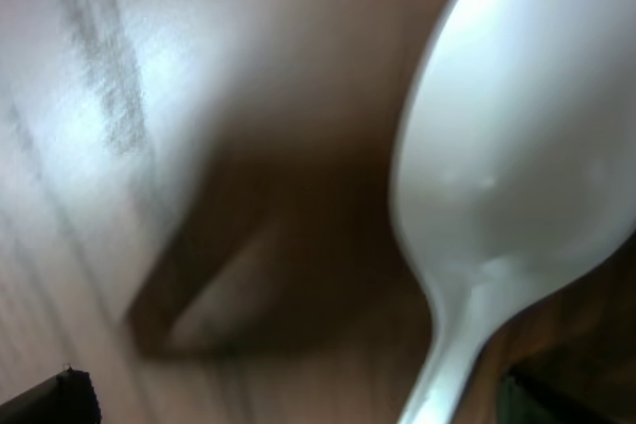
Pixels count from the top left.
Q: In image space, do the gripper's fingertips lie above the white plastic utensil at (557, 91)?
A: no
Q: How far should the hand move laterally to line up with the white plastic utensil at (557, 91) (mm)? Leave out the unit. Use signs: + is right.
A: +37
